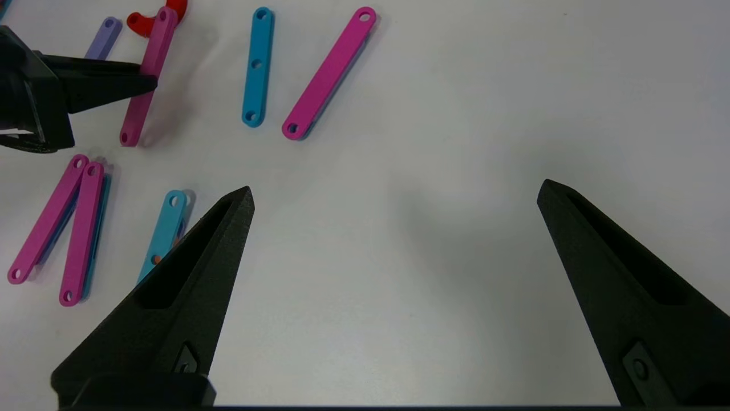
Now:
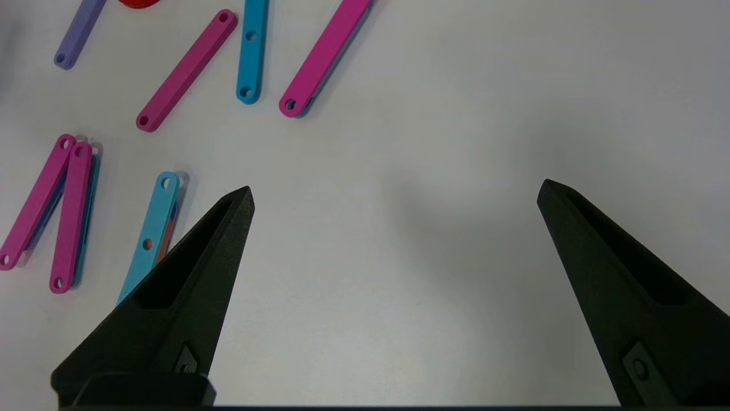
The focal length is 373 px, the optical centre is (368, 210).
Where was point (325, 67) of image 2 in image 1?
[325, 93]
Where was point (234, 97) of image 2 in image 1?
[240, 121]
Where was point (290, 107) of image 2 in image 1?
[292, 131]
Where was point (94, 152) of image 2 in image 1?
[106, 171]
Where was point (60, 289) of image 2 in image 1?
[69, 302]
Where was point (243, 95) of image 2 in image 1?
[248, 118]
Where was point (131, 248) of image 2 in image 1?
[139, 263]
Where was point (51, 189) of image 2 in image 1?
[63, 206]
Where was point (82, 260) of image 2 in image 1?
[91, 274]
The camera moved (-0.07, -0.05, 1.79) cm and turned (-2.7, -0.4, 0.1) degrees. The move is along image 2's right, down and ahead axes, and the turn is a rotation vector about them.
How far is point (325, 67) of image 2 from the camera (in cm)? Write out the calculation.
Same point in image 1: (325, 93)
Lens distortion: small
Without the rotation = (325, 93) rotated by (2.7, 0.4, -0.1) degrees = (327, 74)
Disparity in y = 74 − 67 = 7 px, too small to triangulate
Depth by eye ≈ 28.1 cm
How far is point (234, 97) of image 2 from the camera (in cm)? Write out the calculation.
Same point in image 1: (240, 121)
Lens distortion: small
Without the rotation = (240, 121) rotated by (2.7, 0.4, -0.1) degrees = (241, 103)
Disparity in x = 241 − 234 = 7 px, too small to triangulate
Depth by eye ≈ 31.0 cm
